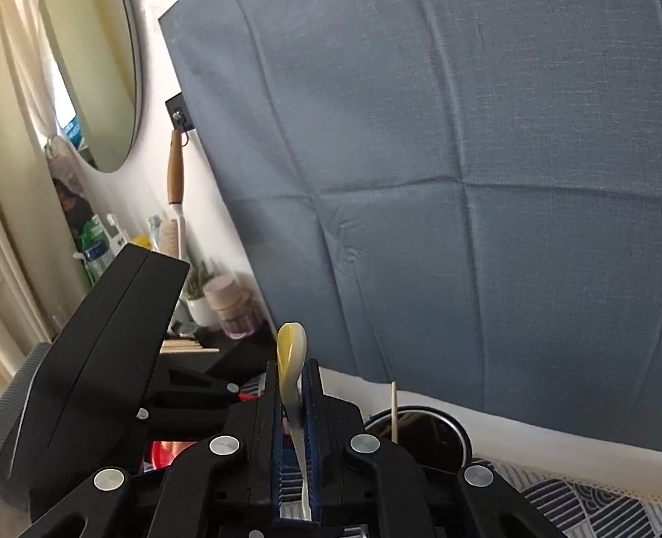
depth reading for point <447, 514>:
6.5 centimetres
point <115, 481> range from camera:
5.7 centimetres
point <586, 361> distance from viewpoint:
30.8 centimetres
